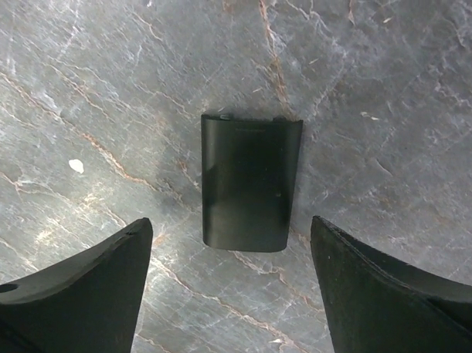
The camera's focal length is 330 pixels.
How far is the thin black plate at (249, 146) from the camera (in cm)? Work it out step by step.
True size ≈ 3.9 cm
Opposite edges: (202, 181), (294, 187)
Size in pixels = √((294 - 202)² + (187 - 181)²) = 92 px
Distance from the camera = focal length × true size / size in pixels = 330 × 3.9 / 92 = 14.0 cm
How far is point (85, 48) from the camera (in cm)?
12.2
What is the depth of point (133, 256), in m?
0.122
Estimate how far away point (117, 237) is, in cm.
11.8
